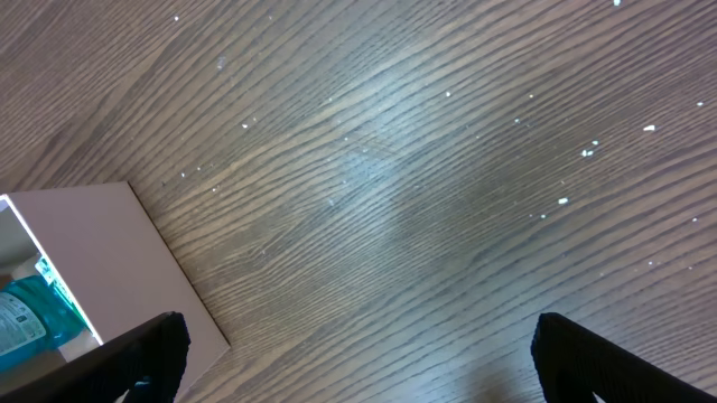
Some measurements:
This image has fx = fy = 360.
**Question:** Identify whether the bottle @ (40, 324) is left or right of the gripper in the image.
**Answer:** Left

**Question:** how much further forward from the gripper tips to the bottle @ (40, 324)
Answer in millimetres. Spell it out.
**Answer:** One hundred seventy-nine millimetres

